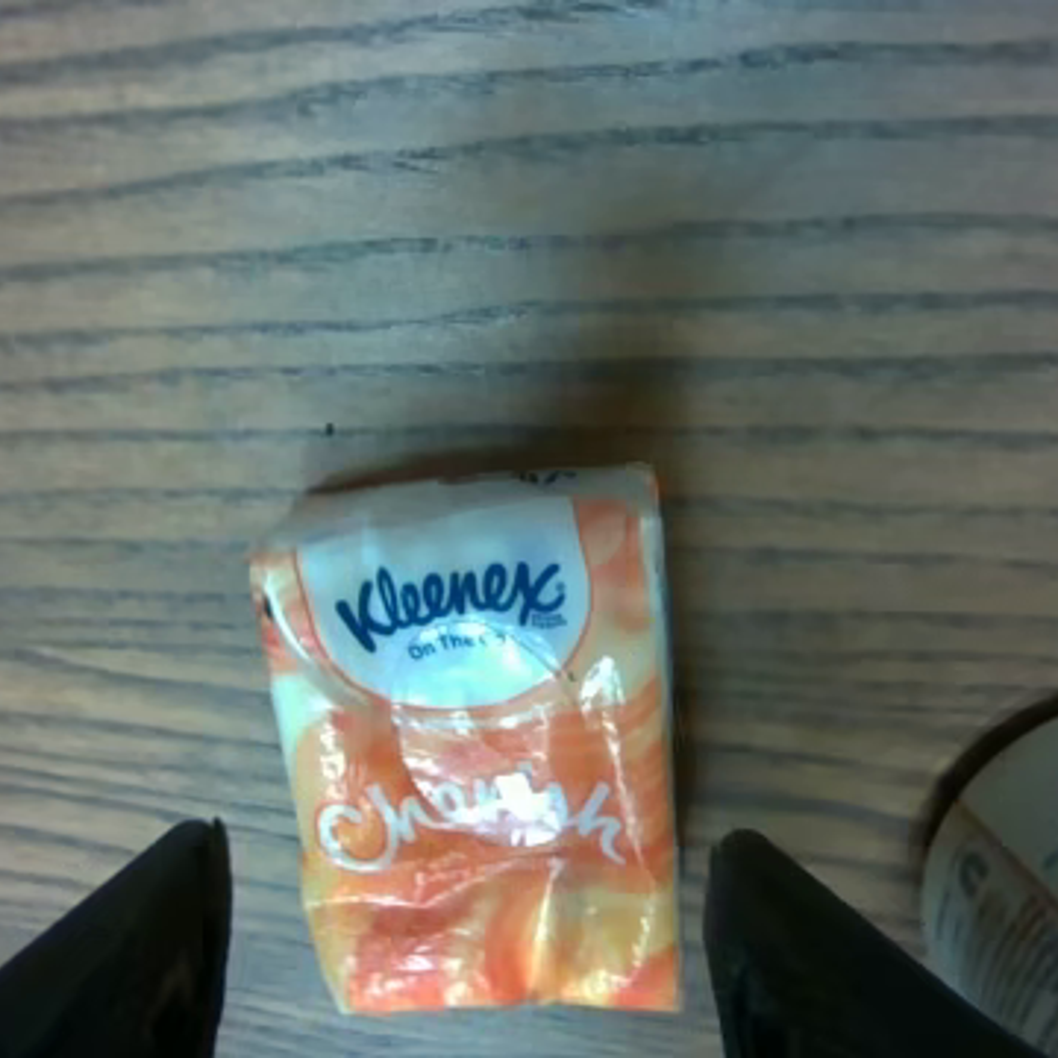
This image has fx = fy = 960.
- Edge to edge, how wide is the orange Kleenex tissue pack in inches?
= 1.9
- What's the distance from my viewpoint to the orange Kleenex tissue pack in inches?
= 4.5
